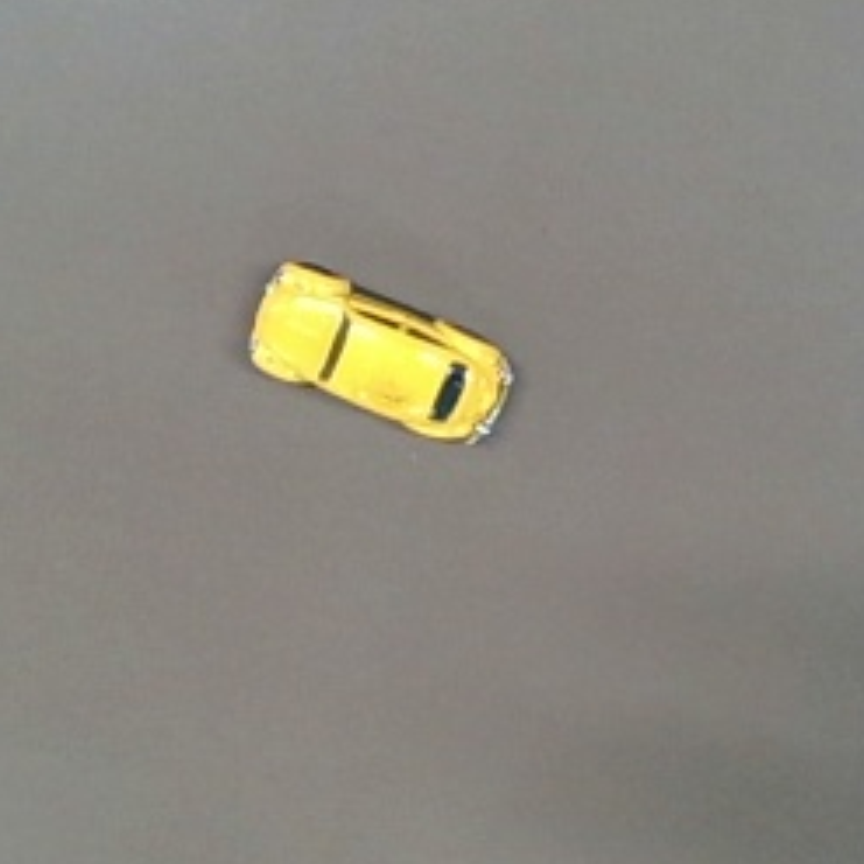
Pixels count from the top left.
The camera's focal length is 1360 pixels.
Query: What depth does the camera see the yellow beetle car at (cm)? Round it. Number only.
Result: 55
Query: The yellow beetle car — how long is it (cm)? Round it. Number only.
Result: 11
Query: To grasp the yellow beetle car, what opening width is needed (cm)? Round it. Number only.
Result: 4
